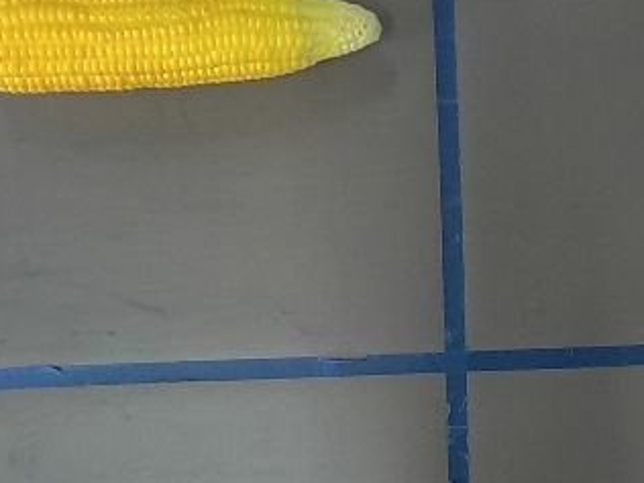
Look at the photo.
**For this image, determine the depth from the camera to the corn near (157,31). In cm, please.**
41.1 centimetres

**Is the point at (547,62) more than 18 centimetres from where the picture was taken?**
yes

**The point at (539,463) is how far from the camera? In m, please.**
0.433 metres

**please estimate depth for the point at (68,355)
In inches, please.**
17.8 inches

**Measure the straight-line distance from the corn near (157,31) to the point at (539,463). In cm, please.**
25.8 centimetres

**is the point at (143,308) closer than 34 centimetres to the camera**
no

